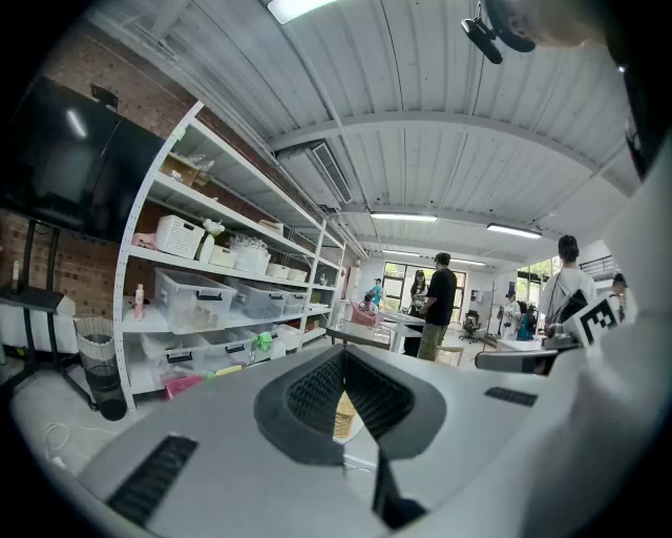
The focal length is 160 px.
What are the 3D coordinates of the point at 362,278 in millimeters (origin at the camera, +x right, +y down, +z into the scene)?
(966, 386, 6026)

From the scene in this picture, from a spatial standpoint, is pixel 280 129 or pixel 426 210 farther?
pixel 426 210

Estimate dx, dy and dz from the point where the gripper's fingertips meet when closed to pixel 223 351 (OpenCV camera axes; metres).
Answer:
(-0.870, 0.569, 0.847)

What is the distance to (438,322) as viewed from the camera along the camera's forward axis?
1.705 meters

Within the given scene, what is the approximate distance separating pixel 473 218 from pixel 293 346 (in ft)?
12.084

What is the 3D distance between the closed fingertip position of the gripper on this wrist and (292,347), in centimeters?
198.5

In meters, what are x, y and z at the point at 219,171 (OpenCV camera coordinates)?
(-1.075, -0.889, 1.109)

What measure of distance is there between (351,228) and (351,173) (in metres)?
2.393

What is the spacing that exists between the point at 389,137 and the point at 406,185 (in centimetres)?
97.8

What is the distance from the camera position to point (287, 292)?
162.5 cm

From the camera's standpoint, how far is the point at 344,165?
2199 mm

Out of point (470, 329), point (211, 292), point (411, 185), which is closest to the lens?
point (211, 292)

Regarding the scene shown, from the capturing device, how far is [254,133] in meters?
1.381

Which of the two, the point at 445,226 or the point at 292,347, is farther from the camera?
the point at 445,226

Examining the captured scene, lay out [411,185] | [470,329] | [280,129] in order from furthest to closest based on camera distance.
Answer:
[470,329] → [411,185] → [280,129]

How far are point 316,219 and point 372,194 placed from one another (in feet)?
3.991

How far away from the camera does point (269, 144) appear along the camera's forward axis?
67.88 inches

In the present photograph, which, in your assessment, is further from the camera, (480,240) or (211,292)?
(480,240)

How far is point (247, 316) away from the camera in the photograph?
4.354 feet

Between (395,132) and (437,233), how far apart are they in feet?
10.164

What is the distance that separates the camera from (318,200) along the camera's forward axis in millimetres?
2769

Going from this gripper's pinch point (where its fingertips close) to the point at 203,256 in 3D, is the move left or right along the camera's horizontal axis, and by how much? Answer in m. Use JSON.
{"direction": "left", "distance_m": 0.928}

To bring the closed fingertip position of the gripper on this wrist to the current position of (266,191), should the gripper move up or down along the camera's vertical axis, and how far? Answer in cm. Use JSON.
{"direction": "up", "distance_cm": 84.3}

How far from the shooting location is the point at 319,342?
2688mm

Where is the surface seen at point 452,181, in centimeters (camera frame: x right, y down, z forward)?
(173.0, -133.2, 190.4)

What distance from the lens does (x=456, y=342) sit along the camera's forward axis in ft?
12.672

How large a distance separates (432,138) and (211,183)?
2463mm
